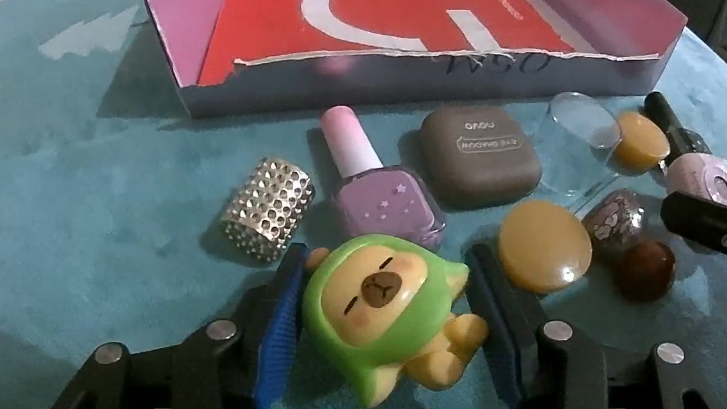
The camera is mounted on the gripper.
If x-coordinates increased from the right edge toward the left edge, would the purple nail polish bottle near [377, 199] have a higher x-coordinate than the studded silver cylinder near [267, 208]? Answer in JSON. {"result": "no"}
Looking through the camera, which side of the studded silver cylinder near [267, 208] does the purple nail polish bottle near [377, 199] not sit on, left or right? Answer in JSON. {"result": "left"}
